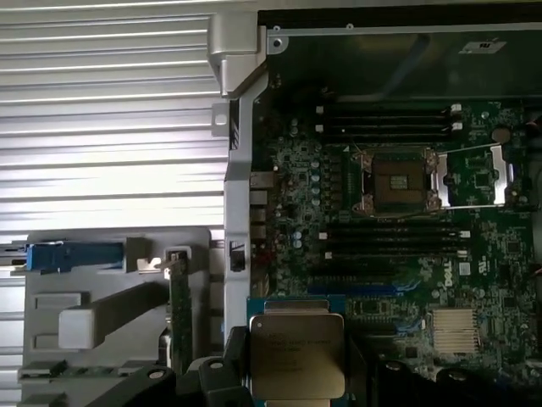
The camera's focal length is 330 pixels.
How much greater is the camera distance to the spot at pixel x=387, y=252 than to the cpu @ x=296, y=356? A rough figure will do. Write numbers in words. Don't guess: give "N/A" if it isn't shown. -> Twenty-four centimetres
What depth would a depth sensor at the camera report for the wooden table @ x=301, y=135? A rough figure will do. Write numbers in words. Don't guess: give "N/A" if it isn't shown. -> N/A
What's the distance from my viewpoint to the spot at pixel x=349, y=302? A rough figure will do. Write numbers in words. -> Thirty-seven centimetres
